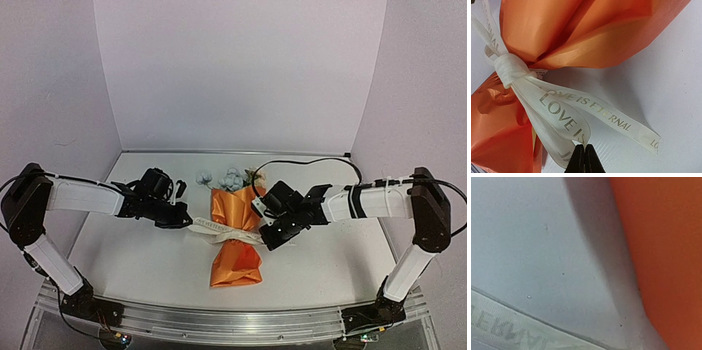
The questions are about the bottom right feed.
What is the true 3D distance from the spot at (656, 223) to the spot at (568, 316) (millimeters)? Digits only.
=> 73
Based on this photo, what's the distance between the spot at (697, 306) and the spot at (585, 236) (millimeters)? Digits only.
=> 81
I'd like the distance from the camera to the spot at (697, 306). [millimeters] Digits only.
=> 125
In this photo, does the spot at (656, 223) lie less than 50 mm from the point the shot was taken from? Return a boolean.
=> False
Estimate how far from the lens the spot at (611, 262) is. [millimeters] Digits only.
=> 178
